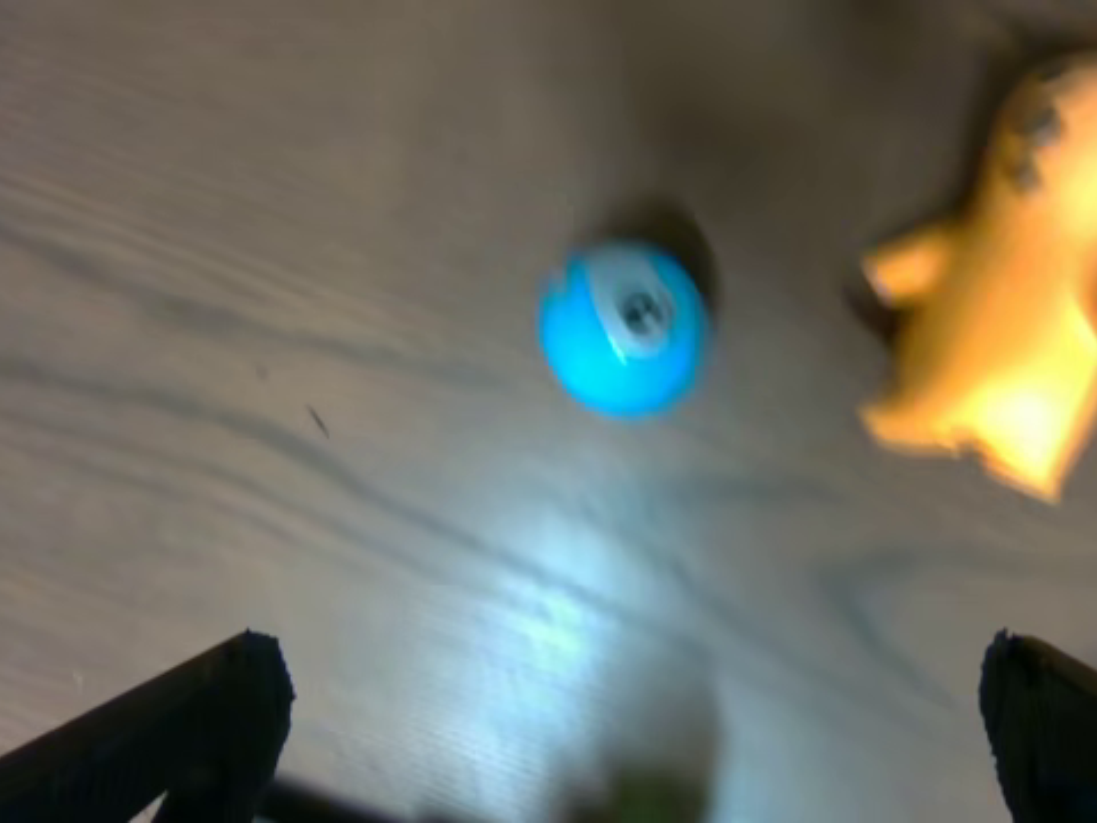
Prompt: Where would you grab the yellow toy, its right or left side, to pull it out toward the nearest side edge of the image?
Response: right

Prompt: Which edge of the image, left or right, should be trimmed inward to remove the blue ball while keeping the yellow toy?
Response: left

